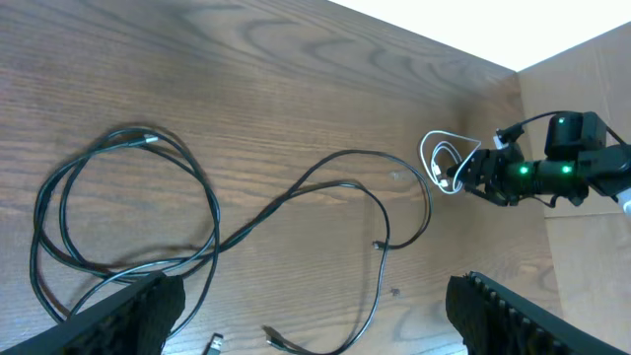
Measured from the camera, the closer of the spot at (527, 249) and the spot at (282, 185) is the spot at (282, 185).
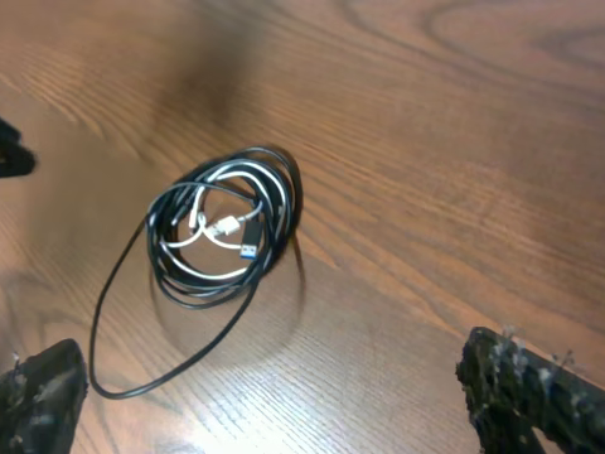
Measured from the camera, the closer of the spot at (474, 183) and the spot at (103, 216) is the spot at (474, 183).
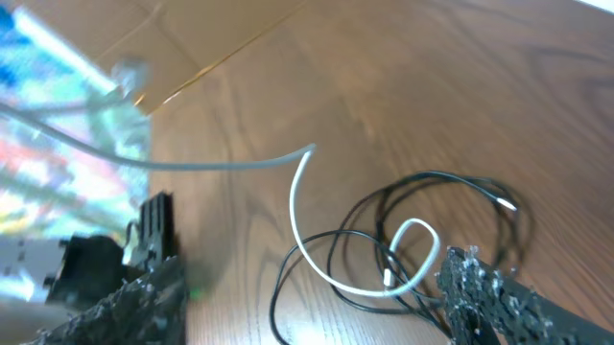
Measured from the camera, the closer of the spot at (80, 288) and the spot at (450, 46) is the spot at (80, 288).
